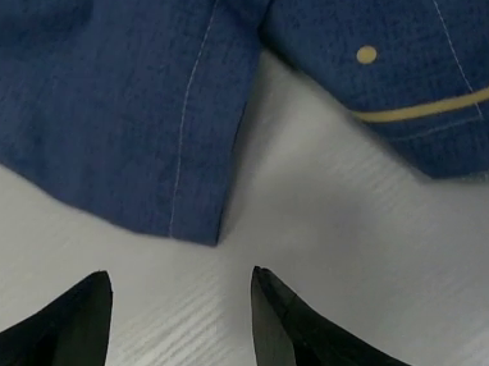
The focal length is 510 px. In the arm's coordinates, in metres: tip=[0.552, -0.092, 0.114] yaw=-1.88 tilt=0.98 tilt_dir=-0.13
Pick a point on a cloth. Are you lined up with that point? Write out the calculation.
Cloth: pixel (77, 41)
Going straight down, the gripper lands at: (236, 274)
Offset right in the image ~ -0.060 m
Offset up in the image ~ 0.102 m
Image right, in the arm's axes = (cos(yaw), sin(yaw)) = (cos(-1.88), sin(-1.88)) = (-0.304, -0.953)
Image up, in the arm's axes = (-sin(yaw), cos(yaw)) = (0.953, -0.304)
Move = offset right * image right + offset up * image up = -0.060 * (-0.304, -0.953) + 0.102 * (0.953, -0.304) = (0.115, 0.026) m
New position = tip + move = (0.552, -0.092) + (0.115, 0.026) = (0.667, -0.066) m
Distance to move = sqrt(0.115**2 + 0.026**2) = 0.118 m
Lined up (within 0.02 m)? 0.118 >= 0.02, so no
